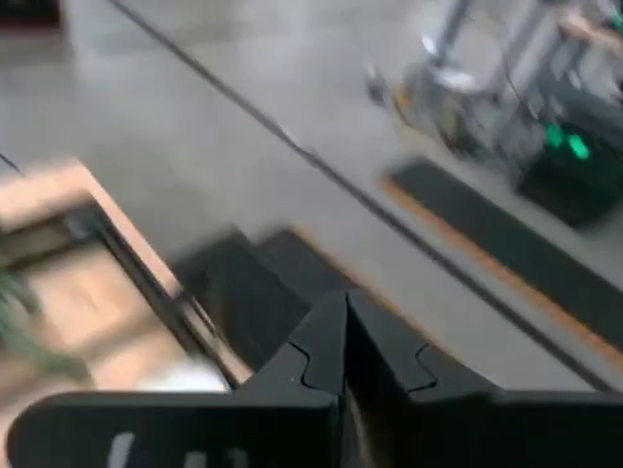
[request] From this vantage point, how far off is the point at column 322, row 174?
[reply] 211 centimeters
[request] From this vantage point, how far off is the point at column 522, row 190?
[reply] 238 centimeters
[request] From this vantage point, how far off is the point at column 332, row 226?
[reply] 185 centimeters
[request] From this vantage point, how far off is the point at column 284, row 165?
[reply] 209 centimeters
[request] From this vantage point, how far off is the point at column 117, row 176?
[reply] 176 centimeters
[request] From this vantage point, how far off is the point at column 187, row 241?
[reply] 161 centimeters
